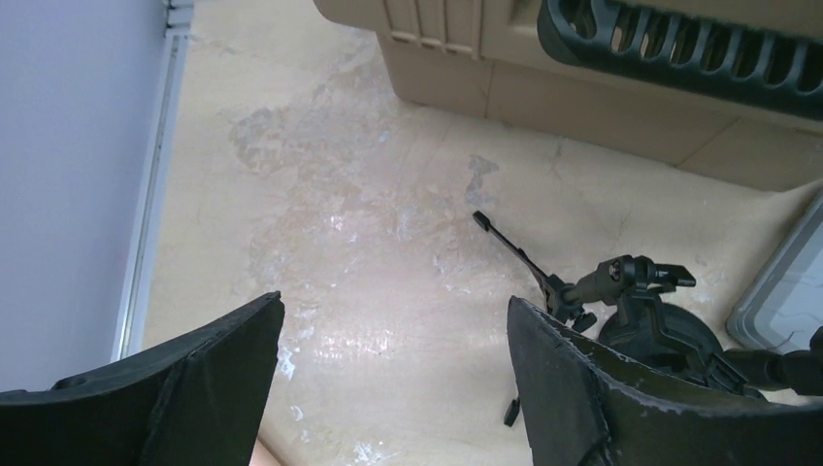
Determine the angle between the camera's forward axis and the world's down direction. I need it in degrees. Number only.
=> 16
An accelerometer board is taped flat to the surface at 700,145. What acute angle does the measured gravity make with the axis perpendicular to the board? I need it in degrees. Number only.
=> 83
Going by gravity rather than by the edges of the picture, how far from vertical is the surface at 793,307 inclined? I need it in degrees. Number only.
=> 88
